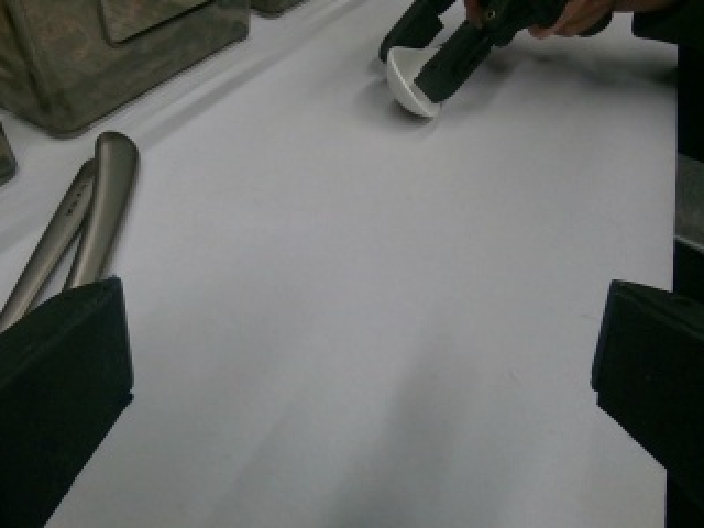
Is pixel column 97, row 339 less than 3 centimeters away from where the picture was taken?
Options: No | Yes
No
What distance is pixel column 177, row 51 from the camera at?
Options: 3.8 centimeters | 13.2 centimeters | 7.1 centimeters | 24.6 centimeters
24.6 centimeters
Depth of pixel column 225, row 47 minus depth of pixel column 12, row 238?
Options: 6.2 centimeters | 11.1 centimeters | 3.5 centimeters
11.1 centimeters
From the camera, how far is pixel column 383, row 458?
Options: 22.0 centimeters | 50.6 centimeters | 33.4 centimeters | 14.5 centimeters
14.5 centimeters
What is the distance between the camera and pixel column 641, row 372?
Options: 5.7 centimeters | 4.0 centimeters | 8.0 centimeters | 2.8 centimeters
8.0 centimeters
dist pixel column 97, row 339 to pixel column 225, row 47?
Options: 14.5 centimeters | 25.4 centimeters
25.4 centimeters
